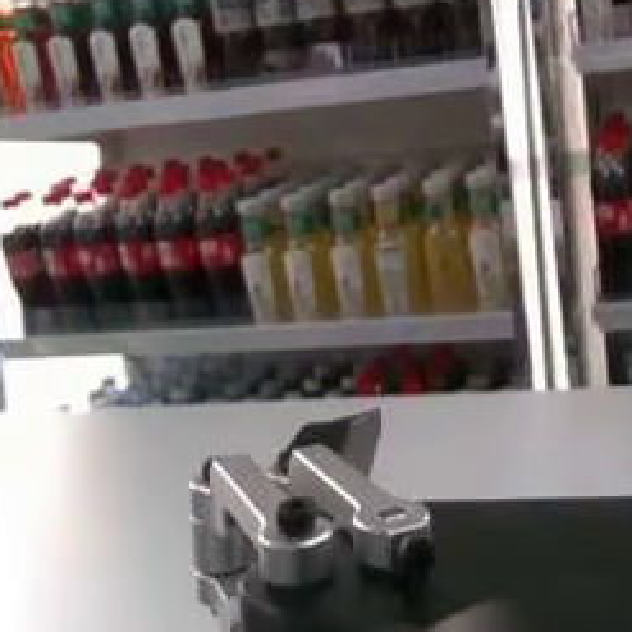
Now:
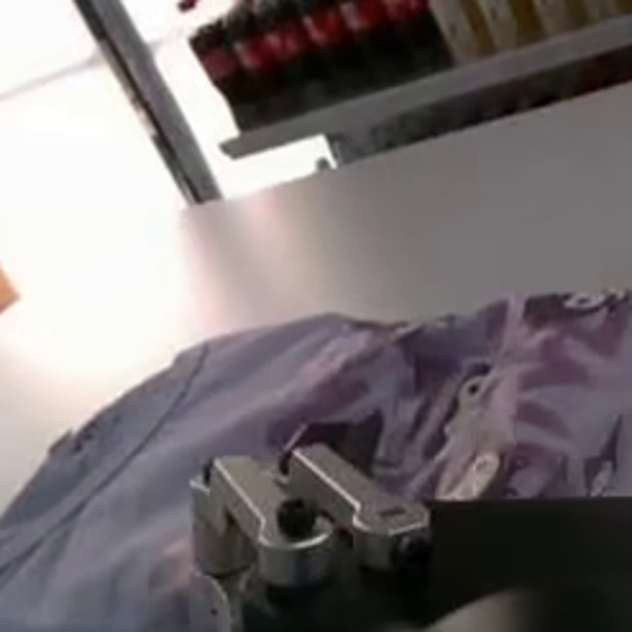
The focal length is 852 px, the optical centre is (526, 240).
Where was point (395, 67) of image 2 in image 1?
[196, 310]
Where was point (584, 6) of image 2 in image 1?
[380, 299]
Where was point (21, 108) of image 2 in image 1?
out of view
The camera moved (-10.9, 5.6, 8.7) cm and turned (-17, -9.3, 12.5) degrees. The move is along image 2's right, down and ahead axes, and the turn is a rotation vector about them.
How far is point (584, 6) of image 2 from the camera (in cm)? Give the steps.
Match in image 1: (380, 299)
Lens distortion: small
Corrected for the turn = (380, 299) rotated by (17, 9.3, -12.5) degrees = (507, 61)
Parallax in x = 507 - 584 = -77 px
Pixels from centre = 507 - 526 = -19 px
Depth = (focal length * move right - pixels from centre * move ahead) / parallax = (852 * (-10.9) - (-19) * 8.7) / (-77) = (-9286.8 - (-165.3)) / (-77) = -9121.5 / (-77) = 118.5 cm
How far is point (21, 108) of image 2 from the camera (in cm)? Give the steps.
Match in image 1: out of view, so can't triangulate
Depth by eye: about 242.6 cm
